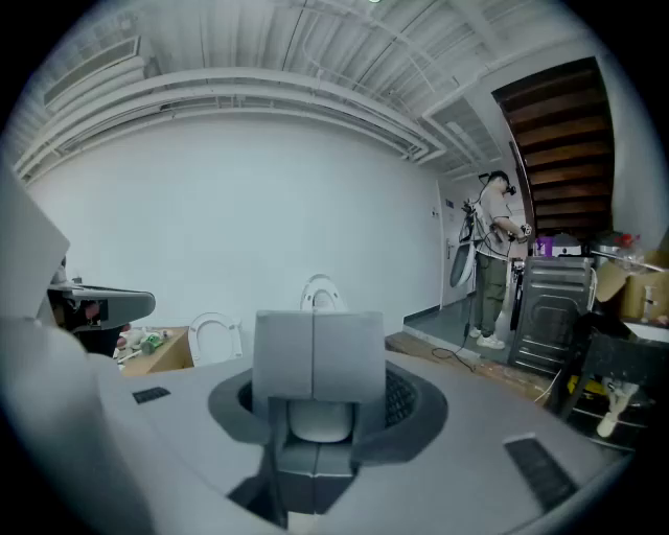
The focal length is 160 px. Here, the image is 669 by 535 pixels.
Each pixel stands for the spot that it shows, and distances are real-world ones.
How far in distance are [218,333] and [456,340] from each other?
7.016 feet

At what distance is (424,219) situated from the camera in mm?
2045

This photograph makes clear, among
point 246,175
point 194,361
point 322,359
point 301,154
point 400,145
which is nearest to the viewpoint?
point 322,359

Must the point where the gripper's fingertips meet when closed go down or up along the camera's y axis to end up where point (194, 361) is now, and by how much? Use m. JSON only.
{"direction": "down", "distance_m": 0.556}

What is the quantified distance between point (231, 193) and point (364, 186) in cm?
129.9

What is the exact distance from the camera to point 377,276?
5.511 ft

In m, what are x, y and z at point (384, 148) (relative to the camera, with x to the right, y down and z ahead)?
(0.687, -1.584, 1.718)

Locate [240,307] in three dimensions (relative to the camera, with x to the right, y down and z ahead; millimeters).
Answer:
(-714, 297, 1137)

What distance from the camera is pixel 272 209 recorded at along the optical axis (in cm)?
121.8

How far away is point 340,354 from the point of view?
7.2cm

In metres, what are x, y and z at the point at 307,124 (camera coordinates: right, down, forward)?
(-0.246, -1.513, 1.299)

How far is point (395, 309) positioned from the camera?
181.5 centimetres

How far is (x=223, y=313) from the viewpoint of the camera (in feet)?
3.535

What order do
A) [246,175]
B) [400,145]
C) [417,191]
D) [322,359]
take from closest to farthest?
1. [322,359]
2. [246,175]
3. [400,145]
4. [417,191]

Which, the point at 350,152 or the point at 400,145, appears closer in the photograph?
the point at 350,152

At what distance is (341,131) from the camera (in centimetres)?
145.8

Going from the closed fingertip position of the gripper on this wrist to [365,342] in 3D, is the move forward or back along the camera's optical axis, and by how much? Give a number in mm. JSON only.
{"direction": "back", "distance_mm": 33}

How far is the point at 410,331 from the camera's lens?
1.764 meters

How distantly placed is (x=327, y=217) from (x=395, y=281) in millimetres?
1076

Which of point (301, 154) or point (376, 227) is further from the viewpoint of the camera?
point (376, 227)

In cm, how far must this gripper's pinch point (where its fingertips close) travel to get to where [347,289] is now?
143.3

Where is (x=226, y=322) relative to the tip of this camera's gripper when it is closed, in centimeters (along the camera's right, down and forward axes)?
(-68.6, 29.2, 80.1)

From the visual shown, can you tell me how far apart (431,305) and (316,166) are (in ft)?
7.864

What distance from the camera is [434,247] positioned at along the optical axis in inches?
84.56

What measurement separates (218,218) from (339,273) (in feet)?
3.685

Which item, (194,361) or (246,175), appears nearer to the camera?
(194,361)

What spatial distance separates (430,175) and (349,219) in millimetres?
1911
